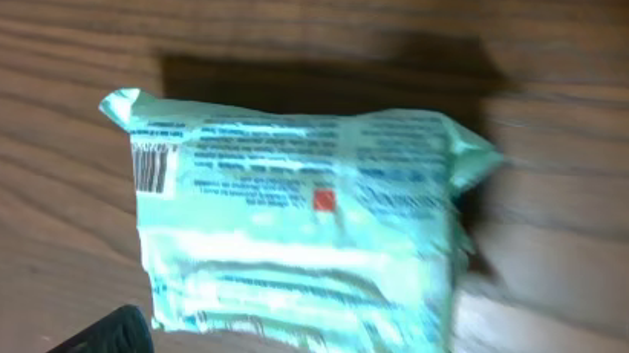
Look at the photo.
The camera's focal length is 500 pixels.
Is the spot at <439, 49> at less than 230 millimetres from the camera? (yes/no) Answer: yes
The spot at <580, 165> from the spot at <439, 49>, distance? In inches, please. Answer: About 2.0 inches, straight-line.
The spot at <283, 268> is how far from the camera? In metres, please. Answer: I'd say 0.130 metres.
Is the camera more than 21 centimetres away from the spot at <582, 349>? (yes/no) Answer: no
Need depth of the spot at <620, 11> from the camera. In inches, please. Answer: It's roughly 4.4 inches from the lens.
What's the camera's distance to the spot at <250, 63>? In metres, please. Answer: 0.161 metres or so.
